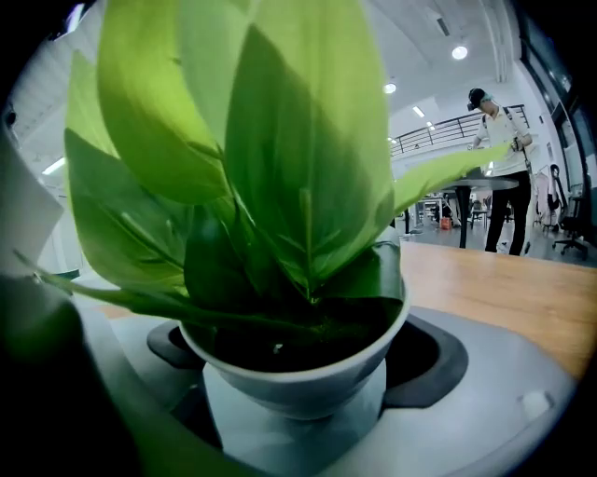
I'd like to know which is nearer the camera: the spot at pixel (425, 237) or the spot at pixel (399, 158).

In this photo, of the spot at pixel (425, 237) and the spot at pixel (399, 158), the one closer to the camera is the spot at pixel (425, 237).

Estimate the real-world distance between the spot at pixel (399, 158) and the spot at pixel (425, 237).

A string stretched from the spot at pixel (399, 158) to the spot at pixel (425, 237) would measure 4.03 metres.

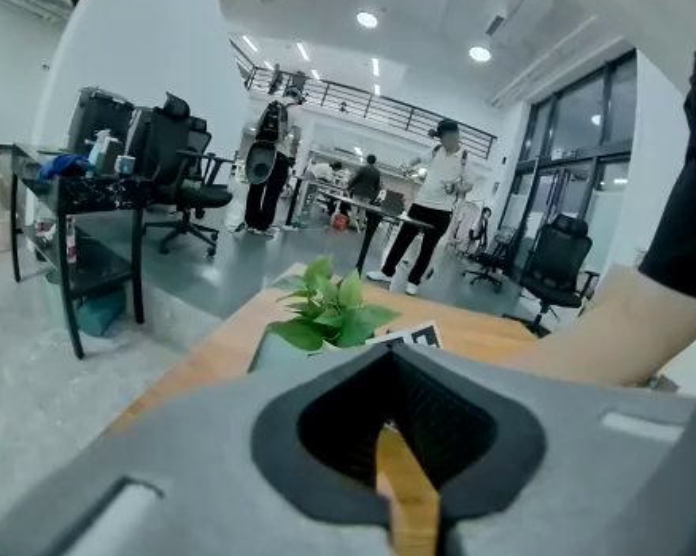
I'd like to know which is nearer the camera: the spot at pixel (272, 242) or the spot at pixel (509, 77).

In this photo, of the spot at pixel (272, 242) and the spot at pixel (509, 77), the one closer to the camera is the spot at pixel (272, 242).

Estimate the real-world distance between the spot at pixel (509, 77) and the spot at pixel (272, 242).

A string stretched from the spot at pixel (509, 77) to the spot at pixel (272, 242) would measure 6.64 metres.

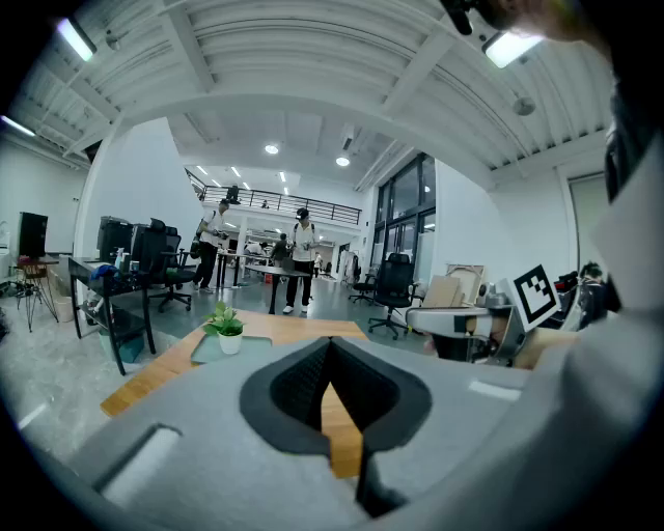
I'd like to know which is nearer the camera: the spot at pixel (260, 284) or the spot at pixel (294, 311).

In this photo, of the spot at pixel (260, 284) and the spot at pixel (294, 311), the one closer to the camera is the spot at pixel (294, 311).

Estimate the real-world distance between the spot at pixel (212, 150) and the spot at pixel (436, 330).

A string stretched from the spot at pixel (212, 150) to the spot at pixel (436, 330) would measure 8.68 metres.

